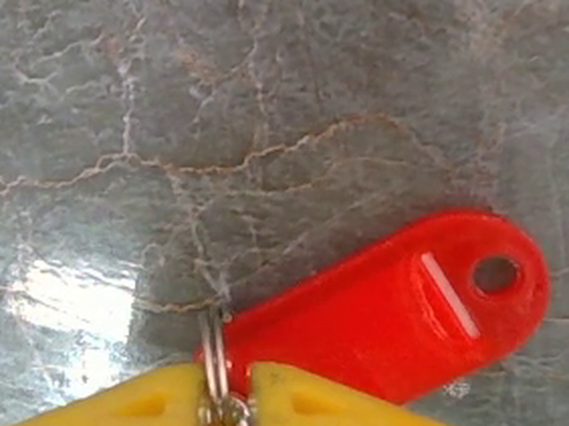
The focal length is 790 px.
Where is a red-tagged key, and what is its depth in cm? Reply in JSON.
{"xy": [446, 295], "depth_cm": 9.8}
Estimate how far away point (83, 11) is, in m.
0.100
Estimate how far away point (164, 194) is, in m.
0.104
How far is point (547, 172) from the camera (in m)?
0.097
